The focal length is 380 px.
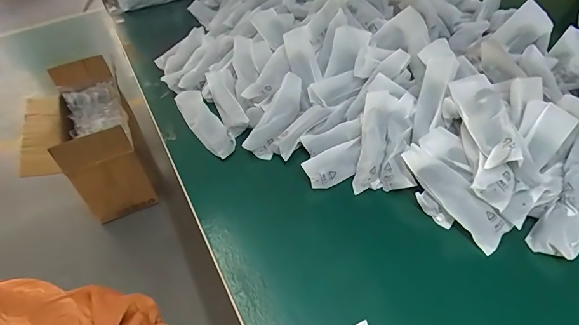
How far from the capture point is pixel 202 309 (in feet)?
5.546

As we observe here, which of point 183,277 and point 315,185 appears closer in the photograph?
point 315,185

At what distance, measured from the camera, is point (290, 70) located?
638 mm

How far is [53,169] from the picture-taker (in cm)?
133.5

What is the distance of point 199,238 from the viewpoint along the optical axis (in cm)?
163.2

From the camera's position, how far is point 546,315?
492mm

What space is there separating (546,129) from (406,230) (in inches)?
8.51

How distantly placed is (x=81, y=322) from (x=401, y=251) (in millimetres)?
414

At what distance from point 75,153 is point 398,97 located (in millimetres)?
1216

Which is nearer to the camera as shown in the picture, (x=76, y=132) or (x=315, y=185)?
(x=315, y=185)

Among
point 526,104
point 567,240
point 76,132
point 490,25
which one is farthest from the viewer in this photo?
point 76,132

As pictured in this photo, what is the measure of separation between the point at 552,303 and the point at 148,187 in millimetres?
1345

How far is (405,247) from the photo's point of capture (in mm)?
545

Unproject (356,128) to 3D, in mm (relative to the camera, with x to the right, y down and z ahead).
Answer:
(99, -50, 559)

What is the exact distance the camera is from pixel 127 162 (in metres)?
1.400

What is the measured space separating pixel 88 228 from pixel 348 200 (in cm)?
143.3

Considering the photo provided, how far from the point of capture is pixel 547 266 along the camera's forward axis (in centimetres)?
49.3

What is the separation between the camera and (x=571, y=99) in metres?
0.480

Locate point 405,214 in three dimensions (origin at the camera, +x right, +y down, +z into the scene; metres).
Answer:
(0.165, 0.073, 0.534)

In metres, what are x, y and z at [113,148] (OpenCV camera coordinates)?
(-0.627, -0.051, 1.344)

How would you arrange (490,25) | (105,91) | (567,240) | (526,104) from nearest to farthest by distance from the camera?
(567,240) < (526,104) < (490,25) < (105,91)

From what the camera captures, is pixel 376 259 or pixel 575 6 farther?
pixel 575 6

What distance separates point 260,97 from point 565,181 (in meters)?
0.437
